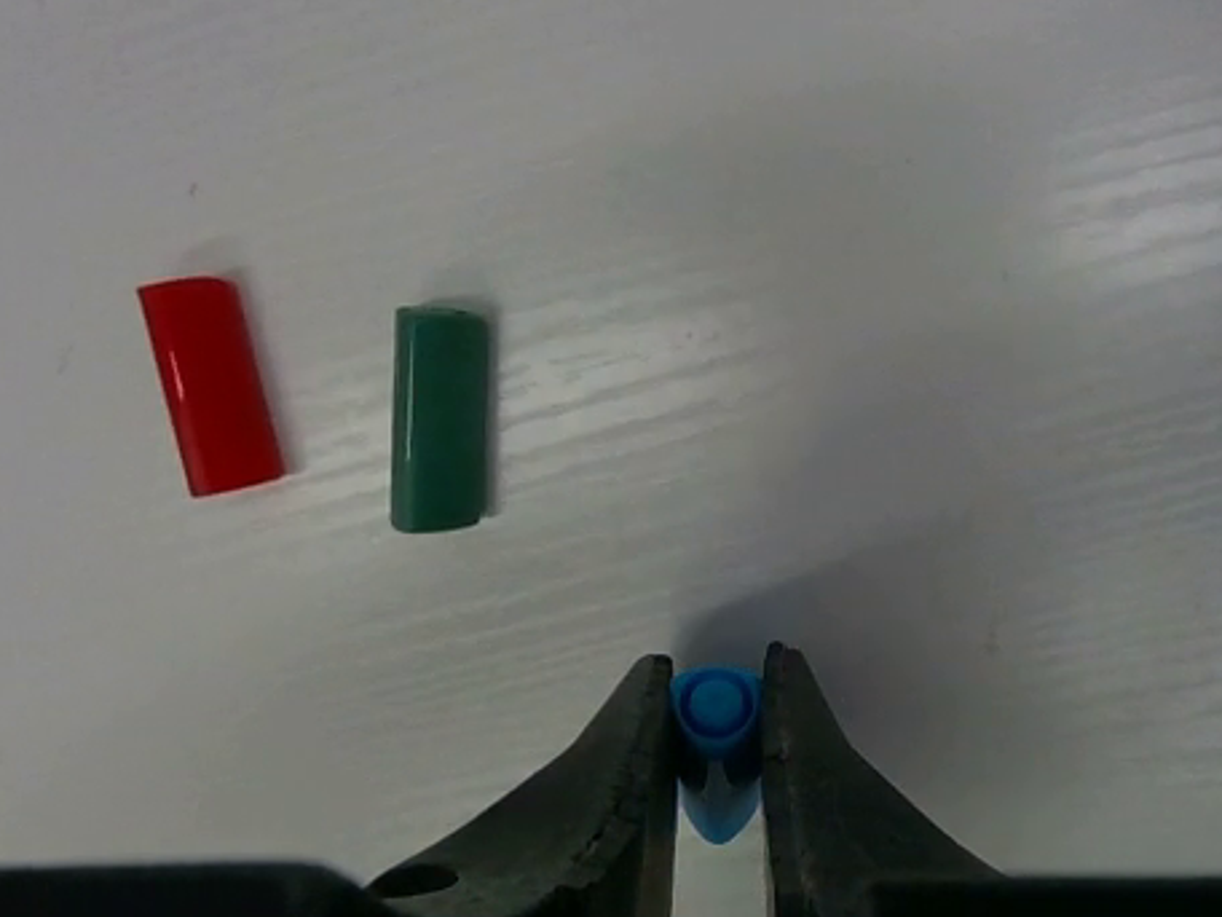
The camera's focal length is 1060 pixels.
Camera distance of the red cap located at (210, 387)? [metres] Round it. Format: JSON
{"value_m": 0.15}
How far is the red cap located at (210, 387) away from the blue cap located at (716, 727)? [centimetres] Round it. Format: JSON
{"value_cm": 9}
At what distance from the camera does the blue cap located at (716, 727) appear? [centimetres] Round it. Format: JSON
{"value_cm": 13}
